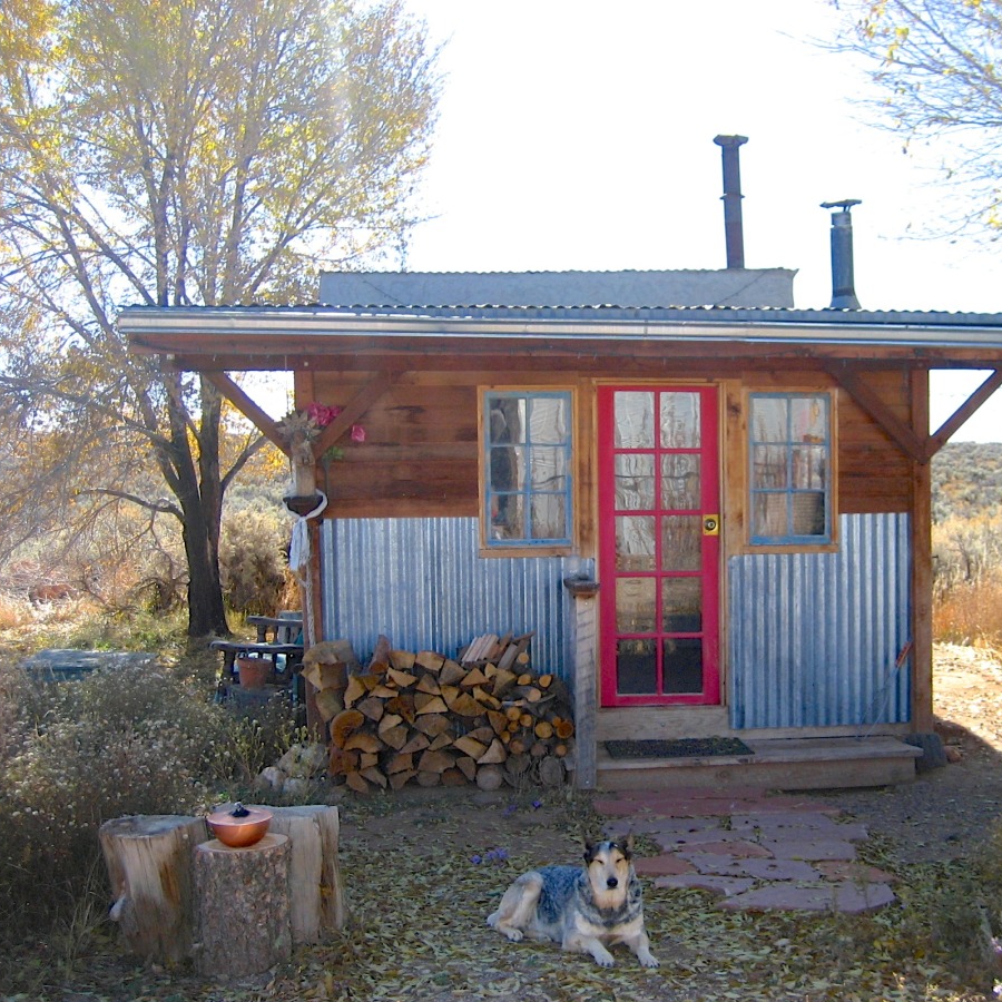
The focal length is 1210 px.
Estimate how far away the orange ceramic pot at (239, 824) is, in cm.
438.7
